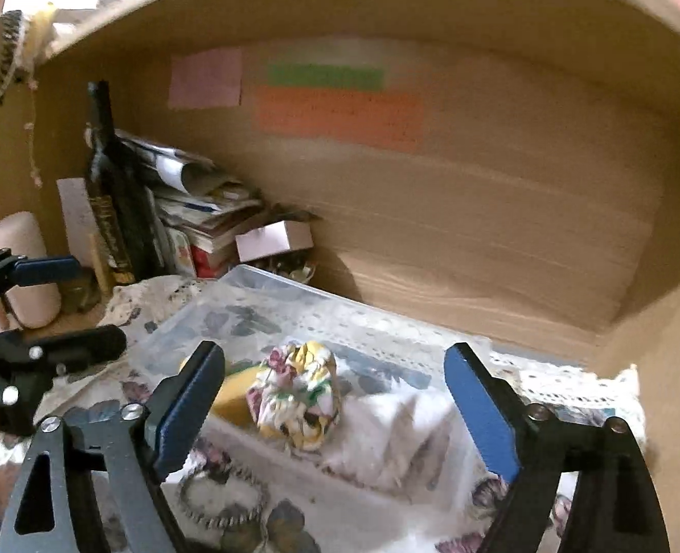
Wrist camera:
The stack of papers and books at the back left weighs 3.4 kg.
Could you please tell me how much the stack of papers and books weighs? 3.4 kg
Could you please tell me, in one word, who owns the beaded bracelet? Unknown
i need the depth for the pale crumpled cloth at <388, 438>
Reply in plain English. The camera sees the pale crumpled cloth at <388, 438> at a depth of 19.7 cm.
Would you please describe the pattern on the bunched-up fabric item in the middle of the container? It has a colourful floral pattern on a pale background.
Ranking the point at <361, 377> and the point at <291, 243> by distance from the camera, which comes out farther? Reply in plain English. Of the point at <361, 377> and the point at <291, 243>, the one sitting further away is the point at <291, 243>.
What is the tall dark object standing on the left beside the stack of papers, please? A glass bottle
